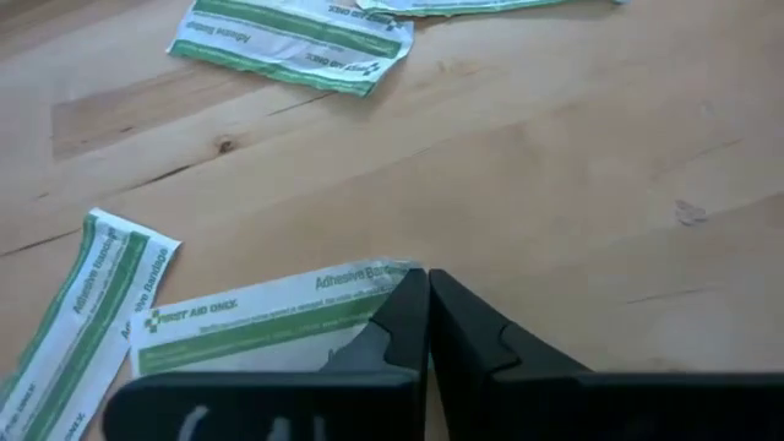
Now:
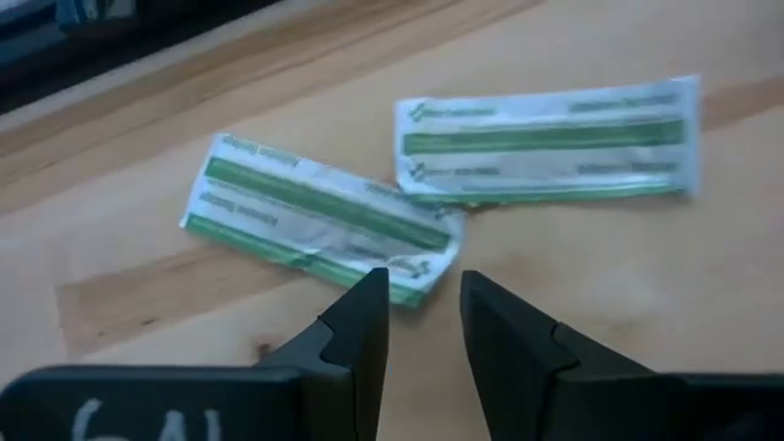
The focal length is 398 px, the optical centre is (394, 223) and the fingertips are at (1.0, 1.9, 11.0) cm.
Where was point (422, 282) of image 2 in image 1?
[372, 75]
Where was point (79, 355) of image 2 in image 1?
[62, 161]
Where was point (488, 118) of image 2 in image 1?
out of view
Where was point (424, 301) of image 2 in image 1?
[372, 90]
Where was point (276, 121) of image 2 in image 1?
out of view
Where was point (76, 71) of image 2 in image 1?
out of view
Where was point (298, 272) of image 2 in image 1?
[263, 80]
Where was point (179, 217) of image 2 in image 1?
[167, 45]
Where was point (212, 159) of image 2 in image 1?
out of view
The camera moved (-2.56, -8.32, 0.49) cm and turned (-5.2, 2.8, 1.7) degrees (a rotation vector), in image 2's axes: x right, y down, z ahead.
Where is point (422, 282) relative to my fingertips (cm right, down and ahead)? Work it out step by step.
In image 1: (372, 75)
Lens distortion: small
Without the rotation = (372, 75) rotated by (5.2, -2.8, -1.7) degrees = (346, 33)
Parallax in y = 33 - 282 = -249 px
Pixels from centre = 33 - 223 = -190 px
Depth = (focal length · move down - pixels from centre · move ahead) / parallax = (398 · (-8.32) - (-190) · 0.49) / (-249) = (-3311.36 - (-93.1)) / (-249) = -3218.26 / (-249) = 12.9 cm
Right of the camera = (x - centre x) · depth / focal length = (422 - 394) · 12.9 / 398 = 0.9 cm
Down from the camera = (y - centre y) · depth / focal length = (282 - 223) · 12.9 / 398 = 1.9 cm
From the fingertips = (right, down, depth) - fingertips = (0.9, 1.9, 12.9) - (1.0, 1.9, 11.0) = (-0.1, 0.0, 1.9) cm
Would closing now pinch that exact spot? no
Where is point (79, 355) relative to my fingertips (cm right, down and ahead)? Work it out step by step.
In image 1: (62, 161)
Lens distortion: small
Without the rotation = (62, 161) rotated by (5.2, -2.8, -1.7) degrees = (19, 131)
Parallax in y = 131 - 355 = -224 px
Pixels from centre = 131 - 223 = -92 px
Depth = (focal length · move down - pixels from centre · move ahead) / parallax = (398 · (-8.32) - (-92) · 0.49) / (-224) = (-3311.36 - (-45.08)) / (-224) = -3266.28 / (-224) = 14.6 cm
Right of the camera ≈ -11.8 cm
Down from the camera ≈ 4.9 cm
From the fingertips = (right, down, depth) - fingertips = (-11.8, 4.9, 14.6) - (1.0, 1.9, 11.0) = (-12.8, 3.0, 3.6) cm
Would closing now pinch that exact spot? no
